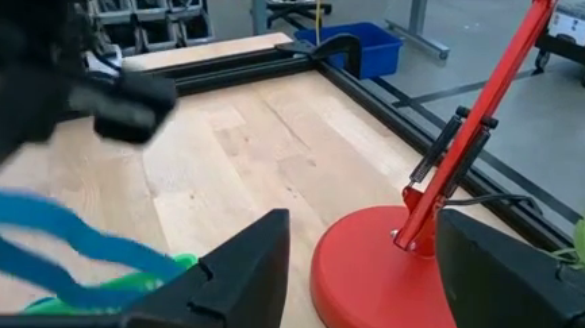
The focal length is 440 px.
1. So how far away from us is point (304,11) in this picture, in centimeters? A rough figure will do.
311 cm
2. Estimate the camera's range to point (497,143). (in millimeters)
1993 mm
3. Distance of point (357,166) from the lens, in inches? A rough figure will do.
20 in
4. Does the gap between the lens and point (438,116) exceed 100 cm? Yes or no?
yes
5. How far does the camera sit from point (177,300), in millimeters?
63 mm
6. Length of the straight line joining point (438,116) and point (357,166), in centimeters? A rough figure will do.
184 cm
